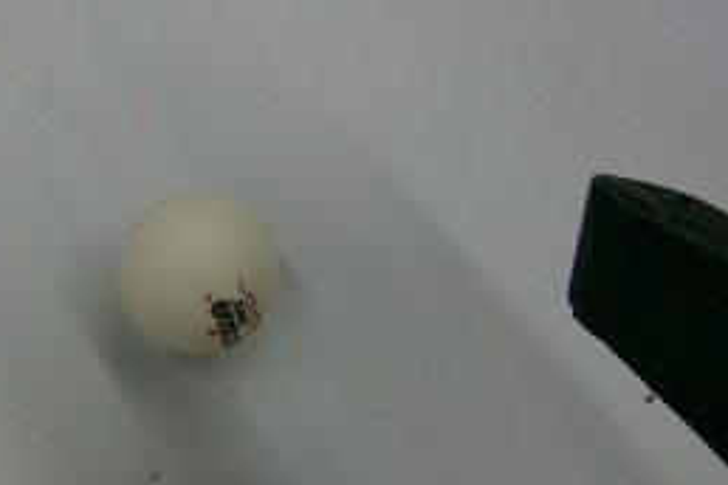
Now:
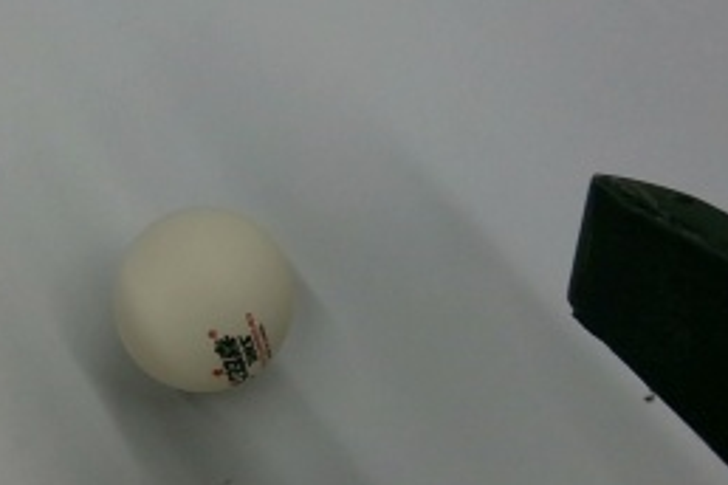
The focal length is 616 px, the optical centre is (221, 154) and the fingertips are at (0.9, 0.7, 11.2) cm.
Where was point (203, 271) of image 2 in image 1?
[199, 243]
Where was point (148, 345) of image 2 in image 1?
[148, 311]
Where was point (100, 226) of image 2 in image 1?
[100, 212]
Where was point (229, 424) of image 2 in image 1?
[222, 382]
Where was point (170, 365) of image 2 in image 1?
[169, 328]
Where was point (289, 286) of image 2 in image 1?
[275, 259]
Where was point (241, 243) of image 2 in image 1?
[232, 221]
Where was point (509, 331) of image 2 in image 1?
[480, 314]
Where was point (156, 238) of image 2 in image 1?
[156, 216]
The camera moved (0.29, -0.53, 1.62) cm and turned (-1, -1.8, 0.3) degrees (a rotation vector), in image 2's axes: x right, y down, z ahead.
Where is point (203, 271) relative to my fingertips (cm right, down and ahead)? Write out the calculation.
In image 1: (199, 243)
Lens distortion: small
Corrected for the turn = (199, 243) rotated by (1, 1.8, -0.3) degrees = (219, 232)
Shift in y = 232 - 271 = -39 px
Pixels from centre = 232 - 154 = 78 px
Depth = (focal length * move down - pixels from centre * move ahead) / shift = (616 * (-0.53) - 78 * 1.62) / (-39) = (-326.48 - 126.36) / (-39) = -452.84 / (-39) = 11.6 cm
Right of the camera = (x - centre x) * depth / focal length = (203 - 221) * 11.6 / 616 = -0.3 cm
Down from the camera = (y - centre y) * depth / focal length = (271 - 154) * 11.6 / 616 = 2.2 cm
From the fingertips = (right, down, depth) - fingertips = (-0.3, 2.2, 11.6) - (0.9, 0.7, 11.2) = (-1.2, 1.5, 0.4) cm
Would the fingertips close on that exact spot? maybe
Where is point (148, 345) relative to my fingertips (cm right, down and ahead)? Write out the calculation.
In image 1: (148, 311)
Lens distortion: small
Corrected for the turn = (148, 311) rotated by (1, 1.8, -0.3) degrees = (169, 299)
Shift in y = 299 - 345 = -46 px
Pixels from centre = 299 - 154 = 145 px
Depth = (focal length * move down - pixels from centre * move ahead) / shift = (616 * (-0.53) - 145 * 1.62) / (-46) = (-326.48 - 234.9) / (-46) = -561.38 / (-46) = 12.2 cm
Right of the camera = (x - centre x) * depth / focal length = (148 - 221) * 12.2 / 616 = -1.4 cm
Down from the camera = (y - centre y) * depth / focal length = (345 - 154) * 12.2 / 616 = 3.8 cm
From the fingertips = (right, down, depth) - fingertips = (-1.4, 3.8, 12.2) - (0.9, 0.7, 11.2) = (-2.3, 3.1, 1.0) cm
Would the fingertips close on that exact spot? no
